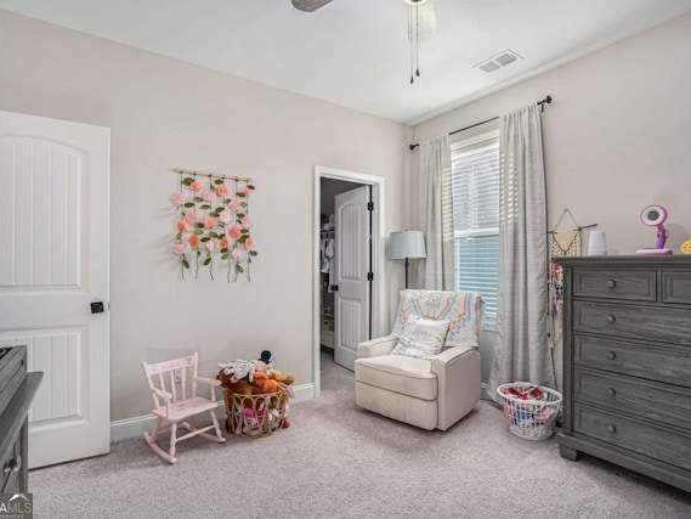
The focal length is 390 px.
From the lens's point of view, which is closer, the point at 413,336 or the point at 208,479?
the point at 208,479

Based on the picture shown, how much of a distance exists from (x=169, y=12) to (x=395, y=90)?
6.00 ft

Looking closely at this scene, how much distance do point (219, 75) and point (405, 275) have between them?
101 inches

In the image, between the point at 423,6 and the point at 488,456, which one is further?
the point at 488,456

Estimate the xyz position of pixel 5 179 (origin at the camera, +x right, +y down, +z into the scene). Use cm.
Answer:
(-192, -45, 217)

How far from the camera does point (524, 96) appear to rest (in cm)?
317

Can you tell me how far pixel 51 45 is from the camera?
2.41 m

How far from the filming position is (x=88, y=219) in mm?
2385

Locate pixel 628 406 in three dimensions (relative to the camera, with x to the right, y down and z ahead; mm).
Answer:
(1543, 801, 2107)

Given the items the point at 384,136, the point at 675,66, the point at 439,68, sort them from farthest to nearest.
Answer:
the point at 384,136 → the point at 439,68 → the point at 675,66

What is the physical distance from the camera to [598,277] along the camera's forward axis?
2.24m

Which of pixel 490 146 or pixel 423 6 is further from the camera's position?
pixel 490 146

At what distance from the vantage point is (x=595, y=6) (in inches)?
89.3

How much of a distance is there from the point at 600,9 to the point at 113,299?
11.7ft

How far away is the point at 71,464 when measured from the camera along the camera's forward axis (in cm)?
228

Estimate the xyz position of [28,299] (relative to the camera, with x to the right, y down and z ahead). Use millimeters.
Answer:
(-1837, 232, 2224)

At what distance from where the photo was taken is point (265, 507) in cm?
190

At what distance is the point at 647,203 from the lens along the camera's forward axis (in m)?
2.48

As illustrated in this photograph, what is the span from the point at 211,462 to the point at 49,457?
94 centimetres

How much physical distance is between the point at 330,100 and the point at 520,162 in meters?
1.74

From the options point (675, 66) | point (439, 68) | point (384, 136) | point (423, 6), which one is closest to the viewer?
point (423, 6)

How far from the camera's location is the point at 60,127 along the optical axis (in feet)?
7.55

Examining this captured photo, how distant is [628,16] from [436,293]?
2.28 metres
